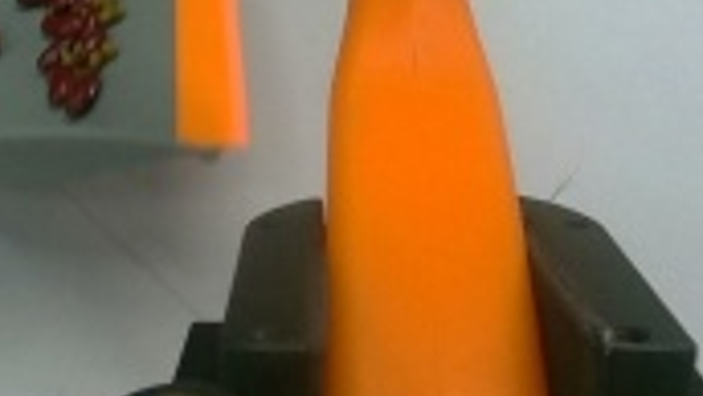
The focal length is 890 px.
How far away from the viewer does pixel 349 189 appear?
0.318 feet

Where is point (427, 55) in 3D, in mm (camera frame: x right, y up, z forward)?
(10, 18, 114)

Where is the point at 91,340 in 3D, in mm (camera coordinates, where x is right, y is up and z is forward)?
(-73, -40, 248)

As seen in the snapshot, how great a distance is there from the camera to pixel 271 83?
317 mm

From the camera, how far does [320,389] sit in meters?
0.077

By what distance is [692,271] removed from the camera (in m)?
0.245

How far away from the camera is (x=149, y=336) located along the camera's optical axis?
247 millimetres

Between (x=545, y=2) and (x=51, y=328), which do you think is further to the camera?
(x=545, y=2)

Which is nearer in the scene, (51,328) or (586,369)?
(586,369)

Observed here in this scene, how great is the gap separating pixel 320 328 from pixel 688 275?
0.191 m

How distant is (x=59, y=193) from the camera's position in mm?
289

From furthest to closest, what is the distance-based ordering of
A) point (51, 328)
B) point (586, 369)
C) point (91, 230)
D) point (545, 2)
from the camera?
point (545, 2) > point (91, 230) > point (51, 328) > point (586, 369)

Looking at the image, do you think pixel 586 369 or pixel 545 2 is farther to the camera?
pixel 545 2

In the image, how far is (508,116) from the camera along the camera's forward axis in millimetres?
294

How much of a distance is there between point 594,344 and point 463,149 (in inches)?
1.25

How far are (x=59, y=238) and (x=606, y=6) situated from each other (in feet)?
0.691

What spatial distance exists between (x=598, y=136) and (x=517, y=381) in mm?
214

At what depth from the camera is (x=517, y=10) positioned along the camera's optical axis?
1.093ft

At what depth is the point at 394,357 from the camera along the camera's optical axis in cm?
8.4

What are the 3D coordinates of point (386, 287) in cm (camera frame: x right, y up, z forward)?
(0.3, -0.9, 8.8)

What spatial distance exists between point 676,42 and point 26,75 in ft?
0.710

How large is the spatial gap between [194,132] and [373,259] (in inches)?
5.10

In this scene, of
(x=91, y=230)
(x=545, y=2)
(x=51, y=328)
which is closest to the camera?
(x=51, y=328)
